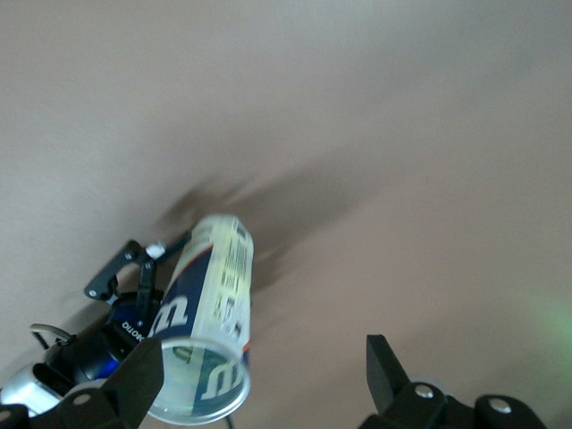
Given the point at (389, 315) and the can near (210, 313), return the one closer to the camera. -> The can near (210, 313)
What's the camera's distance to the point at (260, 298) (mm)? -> Approximately 448 millimetres
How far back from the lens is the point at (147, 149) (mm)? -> Approximately 361 millimetres
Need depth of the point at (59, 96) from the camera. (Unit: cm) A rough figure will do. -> Approximately 33 centimetres
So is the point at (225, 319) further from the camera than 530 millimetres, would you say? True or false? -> False
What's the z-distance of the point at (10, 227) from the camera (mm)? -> Approximately 383 millimetres
